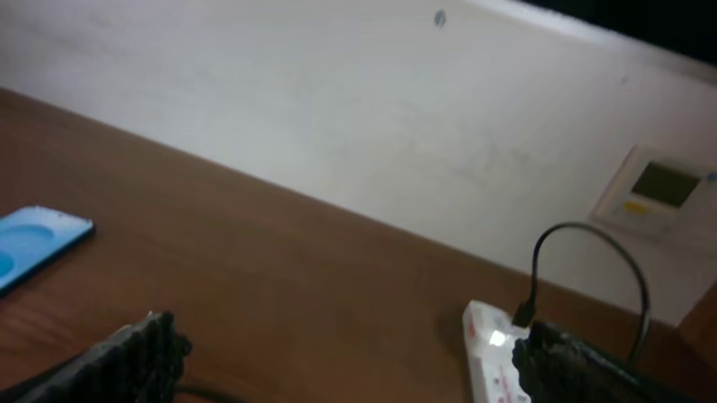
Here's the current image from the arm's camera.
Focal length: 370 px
axial distance tip to the phone = 23.9 centimetres
side shift to align with the phone = left 31.4 centimetres
